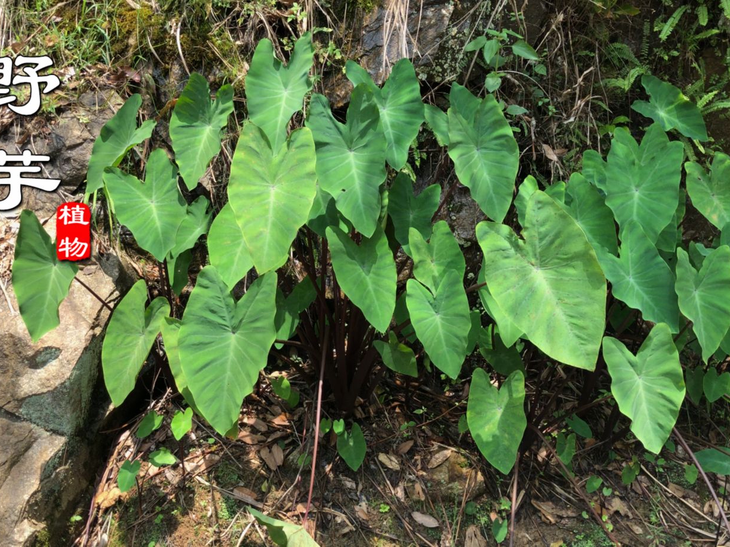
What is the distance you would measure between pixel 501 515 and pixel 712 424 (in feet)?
3.38

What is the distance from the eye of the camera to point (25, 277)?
5.76ft

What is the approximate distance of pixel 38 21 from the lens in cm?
269

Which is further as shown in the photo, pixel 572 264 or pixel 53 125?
pixel 53 125

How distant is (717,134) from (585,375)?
4.05 ft

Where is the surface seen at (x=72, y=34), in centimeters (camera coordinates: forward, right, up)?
(265, -132, 108)

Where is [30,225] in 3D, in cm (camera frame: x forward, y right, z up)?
(176, -101, 14)

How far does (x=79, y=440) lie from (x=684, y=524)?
7.07 feet

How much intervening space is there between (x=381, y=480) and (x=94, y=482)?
105cm

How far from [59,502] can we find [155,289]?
34.6 inches

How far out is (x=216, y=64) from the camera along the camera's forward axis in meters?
2.48

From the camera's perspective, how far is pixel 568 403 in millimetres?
2383

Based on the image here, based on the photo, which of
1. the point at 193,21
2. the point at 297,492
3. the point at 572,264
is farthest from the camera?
the point at 193,21

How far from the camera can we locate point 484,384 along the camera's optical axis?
1.70m

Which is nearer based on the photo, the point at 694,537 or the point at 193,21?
the point at 694,537

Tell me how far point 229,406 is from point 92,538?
3.20 feet

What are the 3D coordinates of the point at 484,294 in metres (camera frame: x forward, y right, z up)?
(1.81, 0.36, -0.06)

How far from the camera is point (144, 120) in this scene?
98.9 inches

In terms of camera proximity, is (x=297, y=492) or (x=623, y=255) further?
(x=297, y=492)

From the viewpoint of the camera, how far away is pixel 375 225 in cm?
163

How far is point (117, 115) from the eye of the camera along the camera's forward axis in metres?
2.01

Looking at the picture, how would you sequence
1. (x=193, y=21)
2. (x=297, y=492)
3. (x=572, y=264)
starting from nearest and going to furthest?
(x=572, y=264), (x=297, y=492), (x=193, y=21)

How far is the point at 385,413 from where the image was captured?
2.29 meters
